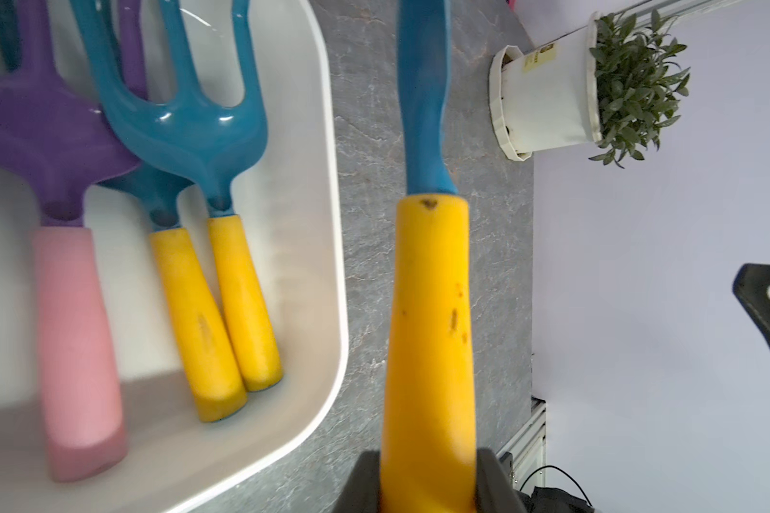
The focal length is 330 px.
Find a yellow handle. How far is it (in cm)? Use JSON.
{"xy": [429, 413], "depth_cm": 6.7}
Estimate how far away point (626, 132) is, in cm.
42.6
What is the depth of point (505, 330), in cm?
55.0
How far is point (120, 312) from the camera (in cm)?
16.6
